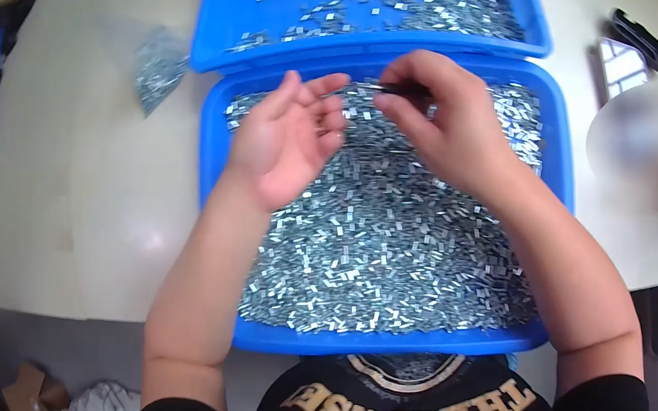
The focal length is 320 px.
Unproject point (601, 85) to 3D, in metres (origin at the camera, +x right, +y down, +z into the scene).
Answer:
(0.312, -0.161, 0.258)

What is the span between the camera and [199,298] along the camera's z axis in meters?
0.25

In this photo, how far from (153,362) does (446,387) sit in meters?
0.28

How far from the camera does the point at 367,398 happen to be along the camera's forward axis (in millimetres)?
220

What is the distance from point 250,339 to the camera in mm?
324

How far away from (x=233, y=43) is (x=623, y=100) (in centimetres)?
47.2

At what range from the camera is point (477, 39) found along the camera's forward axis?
0.28 meters

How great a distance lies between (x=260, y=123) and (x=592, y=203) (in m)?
0.37

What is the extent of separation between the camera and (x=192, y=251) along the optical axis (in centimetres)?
25.4

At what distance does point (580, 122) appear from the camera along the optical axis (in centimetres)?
29.7

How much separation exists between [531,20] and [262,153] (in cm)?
29.5

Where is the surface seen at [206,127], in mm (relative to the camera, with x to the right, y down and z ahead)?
(-132, -87, 322)

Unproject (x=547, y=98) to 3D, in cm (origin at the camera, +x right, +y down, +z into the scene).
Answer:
(21.7, -11.9, 26.0)

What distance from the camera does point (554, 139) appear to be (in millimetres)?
260

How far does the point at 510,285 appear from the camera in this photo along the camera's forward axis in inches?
11.27

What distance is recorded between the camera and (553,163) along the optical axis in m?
0.27

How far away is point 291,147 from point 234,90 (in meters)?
0.12

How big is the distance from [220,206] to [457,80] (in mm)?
194
